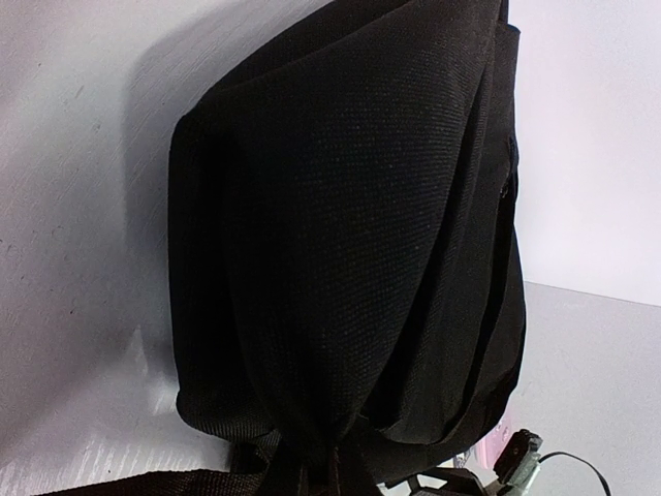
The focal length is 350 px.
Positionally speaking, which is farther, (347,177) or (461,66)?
(461,66)

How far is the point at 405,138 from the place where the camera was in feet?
0.260

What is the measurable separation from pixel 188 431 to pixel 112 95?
0.394 ft

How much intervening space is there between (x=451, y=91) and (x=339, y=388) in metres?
0.084

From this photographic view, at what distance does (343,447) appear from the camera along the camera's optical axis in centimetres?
7.1

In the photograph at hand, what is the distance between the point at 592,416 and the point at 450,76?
98.5 cm

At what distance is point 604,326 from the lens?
0.731 m

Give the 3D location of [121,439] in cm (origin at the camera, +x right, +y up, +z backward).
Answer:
(-6.8, -6.7, -9.3)

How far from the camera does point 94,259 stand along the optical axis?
85mm

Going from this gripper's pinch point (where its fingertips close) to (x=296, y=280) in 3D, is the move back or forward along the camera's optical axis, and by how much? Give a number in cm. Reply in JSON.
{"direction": "back", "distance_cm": 2.4}

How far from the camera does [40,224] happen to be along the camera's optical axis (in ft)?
0.230

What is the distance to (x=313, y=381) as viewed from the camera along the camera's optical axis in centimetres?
7.1

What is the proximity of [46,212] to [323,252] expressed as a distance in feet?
0.235

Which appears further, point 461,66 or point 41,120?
point 461,66

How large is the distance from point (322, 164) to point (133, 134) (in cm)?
5.8

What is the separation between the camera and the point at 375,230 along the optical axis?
7.5 cm

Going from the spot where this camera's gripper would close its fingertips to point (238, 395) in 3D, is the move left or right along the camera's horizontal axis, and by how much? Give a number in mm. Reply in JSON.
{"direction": "left", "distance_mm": 24}

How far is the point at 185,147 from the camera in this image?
0.238 feet

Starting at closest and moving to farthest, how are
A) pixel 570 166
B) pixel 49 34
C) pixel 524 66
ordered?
pixel 49 34
pixel 524 66
pixel 570 166

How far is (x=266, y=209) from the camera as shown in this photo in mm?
70

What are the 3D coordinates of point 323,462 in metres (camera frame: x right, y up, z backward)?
(0.000, -0.052, -0.071)

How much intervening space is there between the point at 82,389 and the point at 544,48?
0.549 m

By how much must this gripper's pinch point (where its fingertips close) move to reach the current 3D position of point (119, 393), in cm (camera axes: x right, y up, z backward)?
(-6.6, 0.3, 0.0)

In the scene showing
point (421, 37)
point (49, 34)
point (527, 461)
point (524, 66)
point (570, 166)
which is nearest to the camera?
point (49, 34)

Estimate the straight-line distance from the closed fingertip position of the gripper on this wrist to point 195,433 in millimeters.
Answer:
62

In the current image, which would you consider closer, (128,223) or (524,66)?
(128,223)

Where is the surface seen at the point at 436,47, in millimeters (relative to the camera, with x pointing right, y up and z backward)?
(33, 57, -88)
